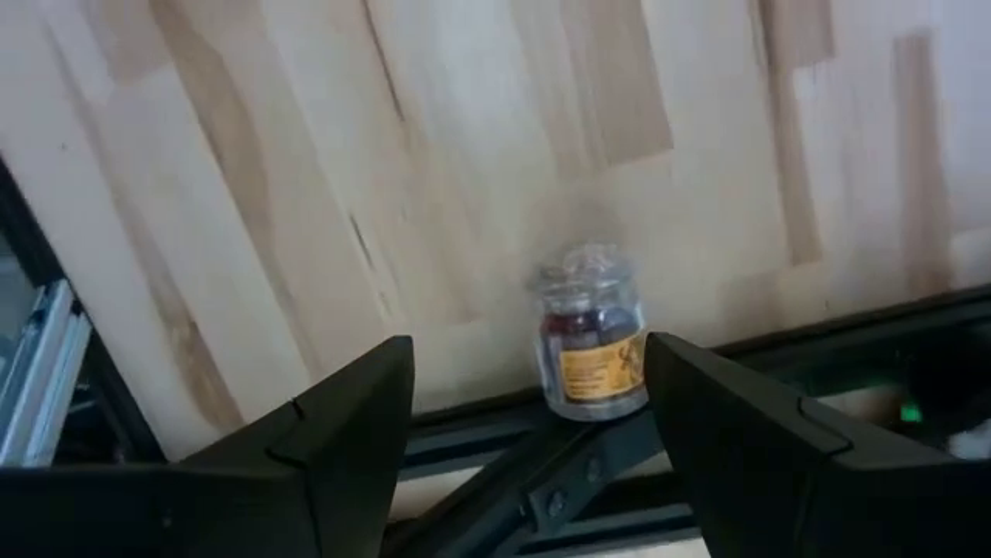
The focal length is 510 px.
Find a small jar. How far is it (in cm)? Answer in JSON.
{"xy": [590, 324], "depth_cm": 17.2}
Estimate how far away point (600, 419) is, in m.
0.18
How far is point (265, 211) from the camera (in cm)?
21.1
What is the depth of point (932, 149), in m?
0.17
